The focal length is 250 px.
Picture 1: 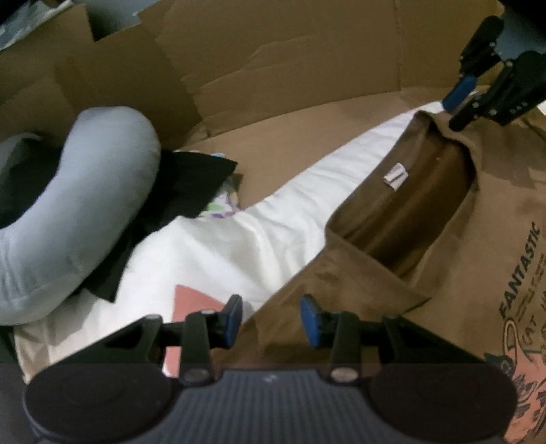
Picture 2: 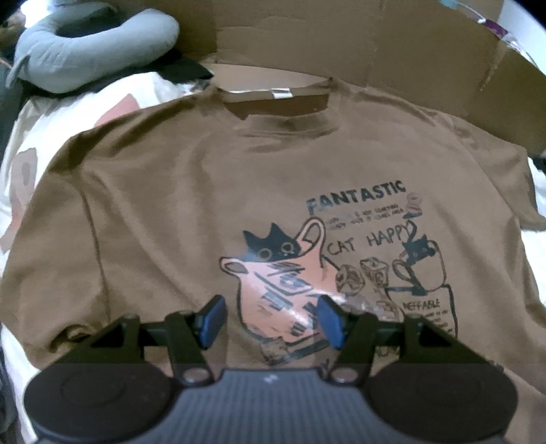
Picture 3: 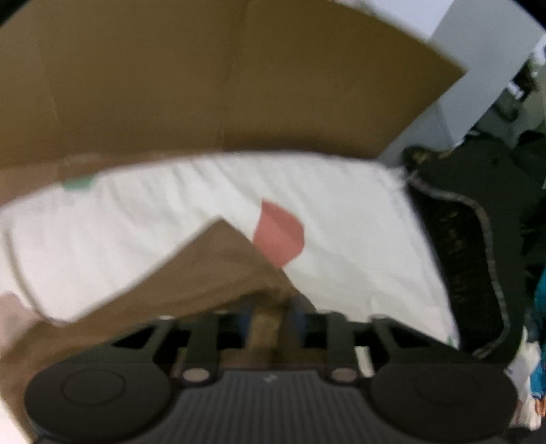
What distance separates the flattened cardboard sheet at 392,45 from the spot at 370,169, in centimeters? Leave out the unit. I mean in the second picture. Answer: 25.1
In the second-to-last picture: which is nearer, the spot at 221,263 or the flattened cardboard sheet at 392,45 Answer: spot at 221,263
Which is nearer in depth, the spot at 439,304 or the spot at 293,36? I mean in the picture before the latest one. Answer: spot at 439,304
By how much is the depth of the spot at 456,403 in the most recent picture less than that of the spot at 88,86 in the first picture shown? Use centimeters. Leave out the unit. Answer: 16.9
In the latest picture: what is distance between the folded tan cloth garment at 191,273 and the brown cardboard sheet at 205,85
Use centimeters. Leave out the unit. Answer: 17.0
